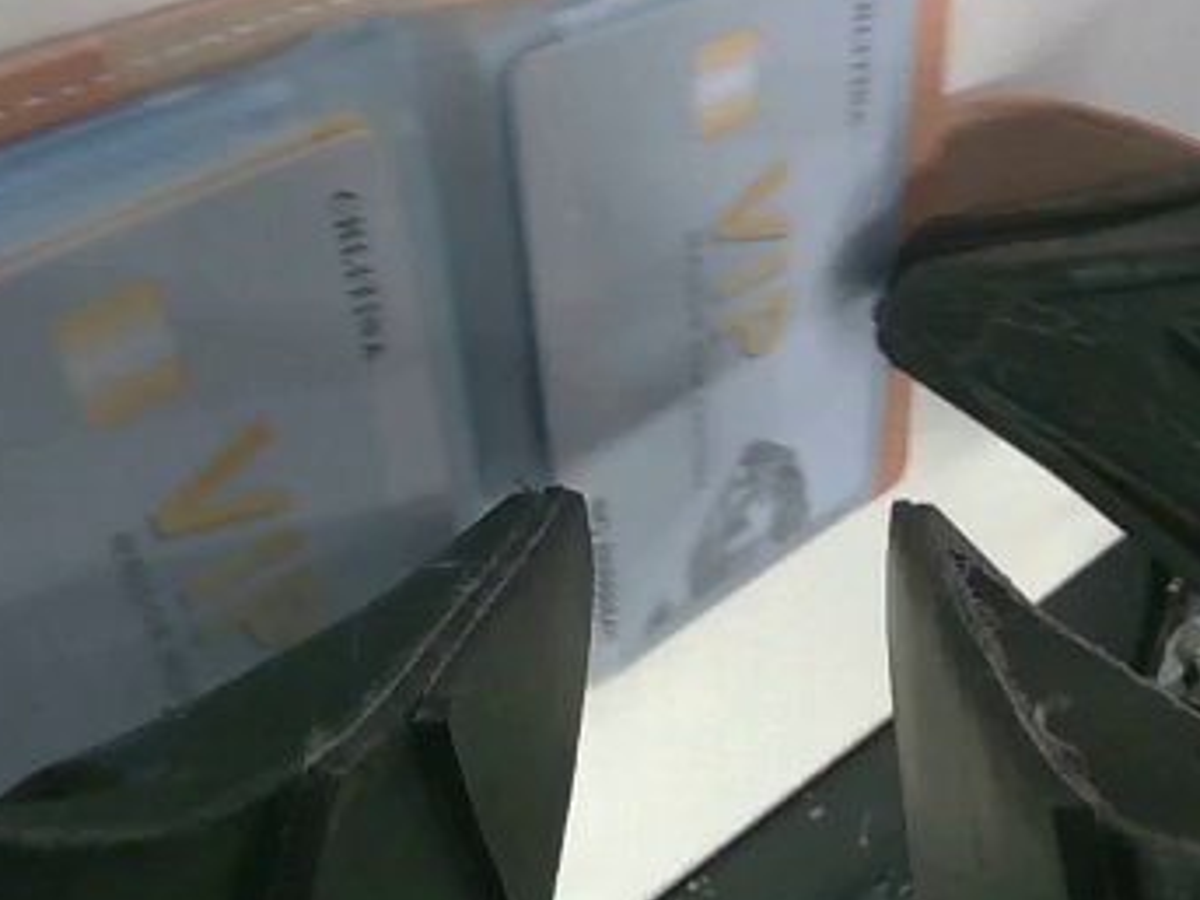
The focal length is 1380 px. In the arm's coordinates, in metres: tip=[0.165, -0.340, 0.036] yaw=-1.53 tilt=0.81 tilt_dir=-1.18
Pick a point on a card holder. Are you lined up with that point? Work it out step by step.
Card holder: at (78, 362)
Going straight down, the gripper lands at: (606, 423)
Gap right in the picture ≈ -0.053 m
Gap up in the picture ≈ 0.036 m
Picture right, in the arm's axes = (cos(yaw), sin(yaw)) = (cos(-1.53), sin(-1.53)) = (0.041, -0.999)
Picture up, in the arm's axes = (-sin(yaw), cos(yaw)) = (0.999, 0.041)
Move = gap right × picture right + gap up × picture up = -0.053 × (0.041, -0.999) + 0.036 × (0.999, 0.041) = (0.034, 0.054) m
Goal = tip + move = (0.165, -0.340) + (0.034, 0.054) = (0.199, -0.286) m
Length of the move = √(0.034² + 0.054²) = 0.064 m
Lined up (within 0.02 m)? 0.064 ≥ 0.02, so no
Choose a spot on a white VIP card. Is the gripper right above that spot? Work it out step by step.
White VIP card: at (54, 492)
Going straight down, the gripper lands at: (606, 423)
Gap right in the picture ≈ -0.057 m
Gap up in the picture ≈ 0.025 m (measured in the arm's xy plane; from this camera angle, the point appears below the landing spot)
Picture right, in the arm's axes = (cos(yaw), sin(yaw)) = (cos(-1.53), sin(-1.53)) = (0.041, -0.999)
Picture up, in the arm's axes = (-sin(yaw), cos(yaw)) = (0.999, 0.041)
Move = gap right × picture right + gap up × picture up = -0.057 × (0.041, -0.999) + 0.025 × (0.999, 0.041) = (0.023, 0.058) m
Goal = tip + move = (0.165, -0.340) + (0.023, 0.058) = (0.188, -0.282) m
Length of the move = √(0.023² + 0.058²) = 0.062 m
Lined up (within 0.02 m)? 0.062 ≥ 0.02, so no
